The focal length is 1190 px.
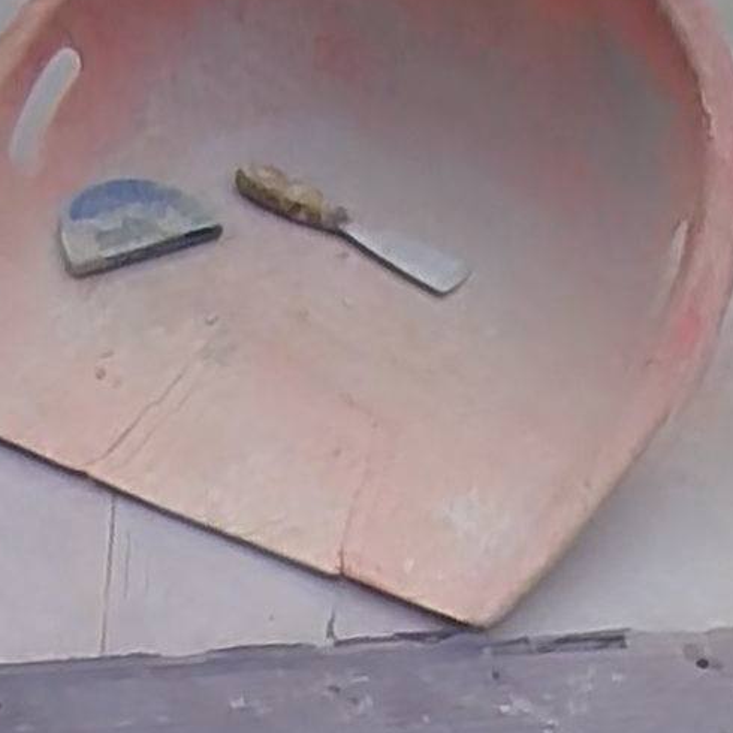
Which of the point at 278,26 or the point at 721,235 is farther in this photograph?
the point at 278,26

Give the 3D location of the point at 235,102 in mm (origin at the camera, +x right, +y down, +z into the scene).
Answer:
(-88, -176, 793)

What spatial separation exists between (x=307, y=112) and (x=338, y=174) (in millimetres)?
56

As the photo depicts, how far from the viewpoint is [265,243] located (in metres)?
0.742

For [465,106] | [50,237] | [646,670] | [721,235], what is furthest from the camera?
[465,106]

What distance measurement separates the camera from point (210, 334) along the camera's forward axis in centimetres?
68.2

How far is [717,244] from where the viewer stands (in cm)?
60.1

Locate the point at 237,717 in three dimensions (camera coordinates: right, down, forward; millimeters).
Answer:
(-56, 153, 514)

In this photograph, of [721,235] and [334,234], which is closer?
[721,235]

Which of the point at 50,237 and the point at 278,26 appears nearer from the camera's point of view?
the point at 50,237

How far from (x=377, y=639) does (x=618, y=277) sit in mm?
257

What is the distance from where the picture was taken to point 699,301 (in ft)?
1.962

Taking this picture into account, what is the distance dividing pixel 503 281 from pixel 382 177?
125 millimetres

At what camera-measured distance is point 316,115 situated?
2.630 feet

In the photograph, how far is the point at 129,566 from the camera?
57.7 cm

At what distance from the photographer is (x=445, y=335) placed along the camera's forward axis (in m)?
0.692

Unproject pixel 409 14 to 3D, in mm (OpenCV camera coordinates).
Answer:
(29, -239, 812)

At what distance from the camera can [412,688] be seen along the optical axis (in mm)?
525

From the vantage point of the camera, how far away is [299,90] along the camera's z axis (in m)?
0.813

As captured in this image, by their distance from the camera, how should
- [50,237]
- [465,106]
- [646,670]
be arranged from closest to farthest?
[646,670] < [50,237] < [465,106]

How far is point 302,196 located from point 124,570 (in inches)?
11.07

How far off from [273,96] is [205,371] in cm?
23.1

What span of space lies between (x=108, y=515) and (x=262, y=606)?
10.1 cm
